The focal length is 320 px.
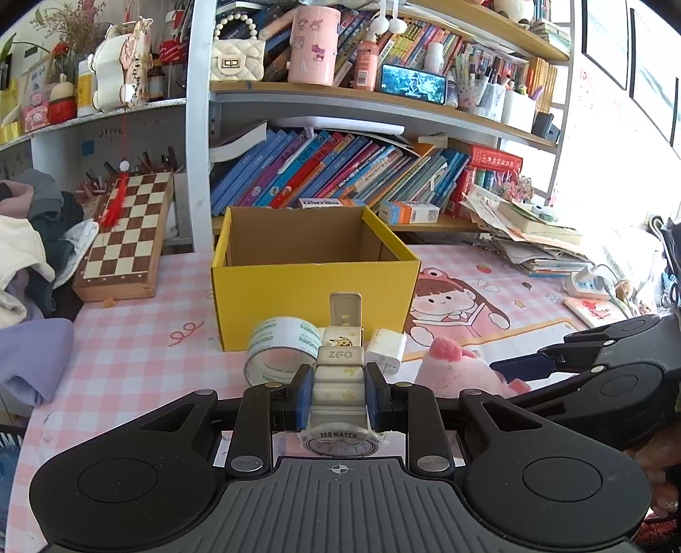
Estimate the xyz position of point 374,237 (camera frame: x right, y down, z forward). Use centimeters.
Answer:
(5.2, -9.1, 50.3)

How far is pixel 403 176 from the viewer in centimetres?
72.6

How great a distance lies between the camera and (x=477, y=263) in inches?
27.05

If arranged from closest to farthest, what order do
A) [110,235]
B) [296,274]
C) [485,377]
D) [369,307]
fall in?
[485,377] < [296,274] < [369,307] < [110,235]

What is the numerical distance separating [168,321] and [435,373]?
14.76 inches

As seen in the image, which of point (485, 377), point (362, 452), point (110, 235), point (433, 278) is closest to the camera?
point (362, 452)

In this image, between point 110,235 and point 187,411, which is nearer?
point 187,411

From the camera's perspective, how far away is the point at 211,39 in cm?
38.3

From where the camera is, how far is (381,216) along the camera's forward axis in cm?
73.5

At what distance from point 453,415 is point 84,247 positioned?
1.914ft

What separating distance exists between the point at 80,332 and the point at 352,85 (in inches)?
26.77

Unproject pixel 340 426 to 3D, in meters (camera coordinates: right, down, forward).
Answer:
(0.000, 0.049, 0.109)

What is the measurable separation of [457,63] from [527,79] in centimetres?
26.9

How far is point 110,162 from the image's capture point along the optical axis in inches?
25.81

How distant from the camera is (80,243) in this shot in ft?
1.342

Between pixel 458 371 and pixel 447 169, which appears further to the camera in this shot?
pixel 447 169

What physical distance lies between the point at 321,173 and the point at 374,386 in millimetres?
640

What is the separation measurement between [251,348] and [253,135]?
0.452 meters

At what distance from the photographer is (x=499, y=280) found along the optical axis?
622 millimetres

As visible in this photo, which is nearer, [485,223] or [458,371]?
[458,371]

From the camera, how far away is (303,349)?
0.285m

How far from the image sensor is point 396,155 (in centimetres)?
70.1

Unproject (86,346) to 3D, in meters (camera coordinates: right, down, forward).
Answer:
(-0.357, 0.073, 0.333)
